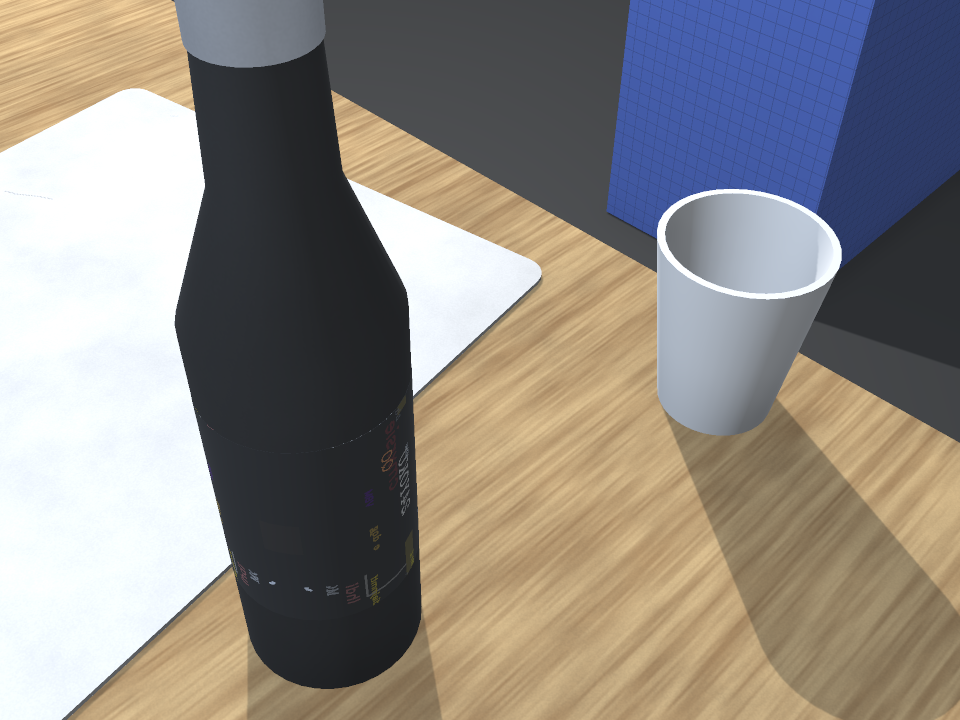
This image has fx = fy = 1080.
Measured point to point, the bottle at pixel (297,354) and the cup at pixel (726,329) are 18.9 cm apart.
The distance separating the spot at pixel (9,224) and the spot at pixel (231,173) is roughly 34.7 cm.
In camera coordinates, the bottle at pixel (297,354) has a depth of 25.5 cm.
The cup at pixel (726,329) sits 38.9 cm from the camera.
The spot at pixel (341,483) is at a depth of 28.5 cm.
